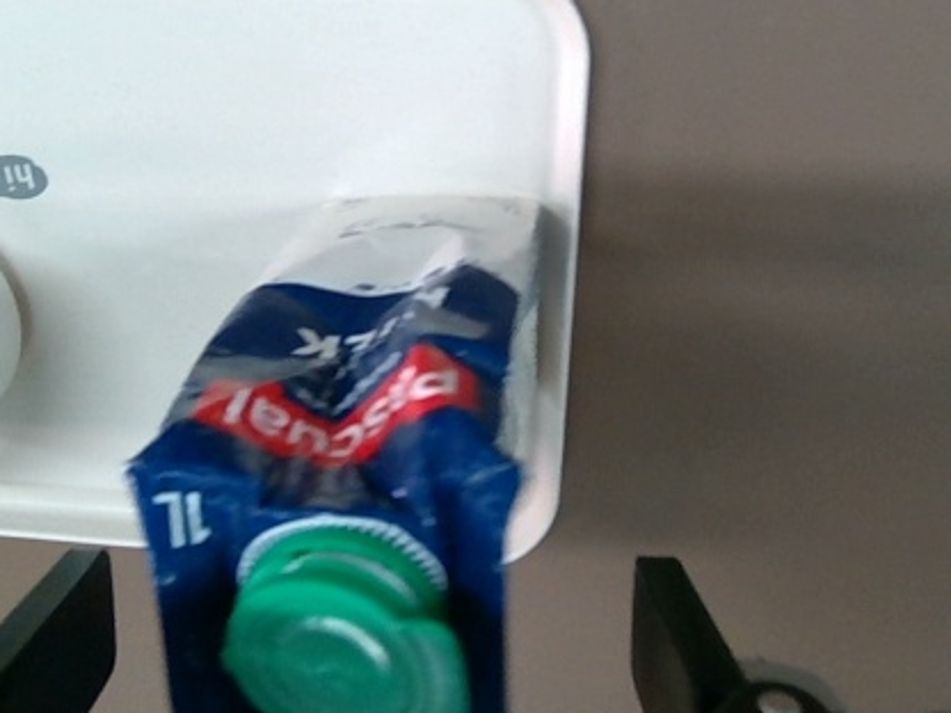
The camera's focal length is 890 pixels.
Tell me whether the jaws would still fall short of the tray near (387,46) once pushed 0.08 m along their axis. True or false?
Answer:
True.
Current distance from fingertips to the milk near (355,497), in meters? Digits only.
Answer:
0.039
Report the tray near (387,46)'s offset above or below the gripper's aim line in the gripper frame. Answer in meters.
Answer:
0.114 up
